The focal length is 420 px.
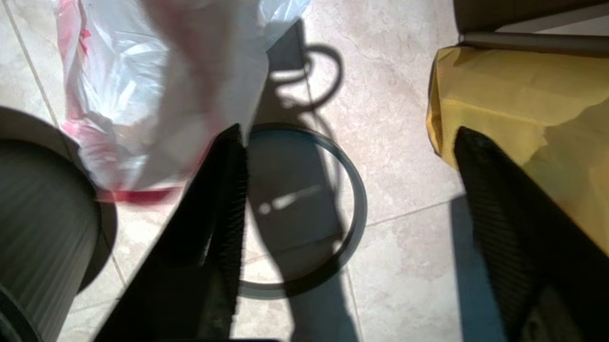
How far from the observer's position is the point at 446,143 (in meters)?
0.573

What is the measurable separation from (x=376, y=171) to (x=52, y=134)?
0.419 metres

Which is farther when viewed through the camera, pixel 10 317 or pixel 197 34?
pixel 197 34

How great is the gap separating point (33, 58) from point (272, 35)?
26.9cm

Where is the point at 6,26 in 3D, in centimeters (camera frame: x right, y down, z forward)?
(-32.6, -15.8, 45.9)

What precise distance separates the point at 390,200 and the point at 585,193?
26.9 centimetres

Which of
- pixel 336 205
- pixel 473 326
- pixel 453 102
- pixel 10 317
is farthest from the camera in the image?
pixel 473 326

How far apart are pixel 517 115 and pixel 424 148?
185 mm

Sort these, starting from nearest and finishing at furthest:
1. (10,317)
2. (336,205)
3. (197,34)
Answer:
(10,317), (197,34), (336,205)

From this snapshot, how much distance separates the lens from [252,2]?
40.4 centimetres

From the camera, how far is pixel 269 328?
25.93 inches

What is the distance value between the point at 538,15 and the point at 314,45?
1.094 ft

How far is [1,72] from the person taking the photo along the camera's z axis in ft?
1.552

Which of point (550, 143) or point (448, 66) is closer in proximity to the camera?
point (550, 143)

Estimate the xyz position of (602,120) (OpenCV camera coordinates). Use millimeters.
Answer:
(248, -42, 335)

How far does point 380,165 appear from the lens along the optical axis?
0.603 m

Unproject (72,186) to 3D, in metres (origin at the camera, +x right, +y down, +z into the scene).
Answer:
(-0.264, 0.017, 0.483)

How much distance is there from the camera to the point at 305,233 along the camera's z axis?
2.010 feet

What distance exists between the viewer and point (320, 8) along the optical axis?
51.4 centimetres

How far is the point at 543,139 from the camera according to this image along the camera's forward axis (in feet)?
1.405

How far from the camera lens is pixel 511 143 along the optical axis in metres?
0.470

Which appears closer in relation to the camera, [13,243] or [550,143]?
[13,243]

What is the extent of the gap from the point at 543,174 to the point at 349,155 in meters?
0.245
